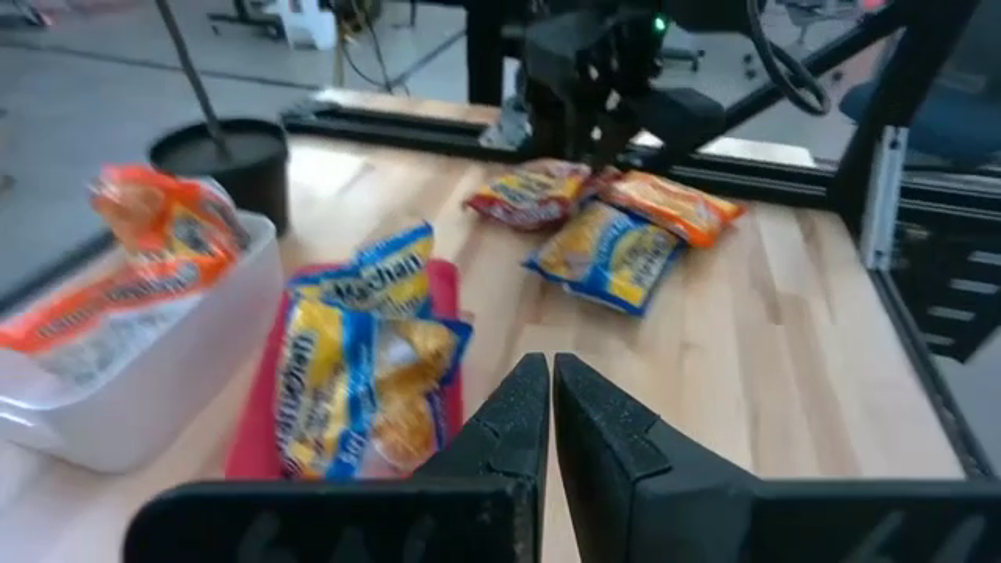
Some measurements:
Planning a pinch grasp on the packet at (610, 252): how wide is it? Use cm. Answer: 10 cm.
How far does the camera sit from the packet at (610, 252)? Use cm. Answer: 48 cm.
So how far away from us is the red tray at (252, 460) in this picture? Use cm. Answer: 28 cm.
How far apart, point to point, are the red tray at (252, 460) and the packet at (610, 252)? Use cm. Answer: 34 cm.
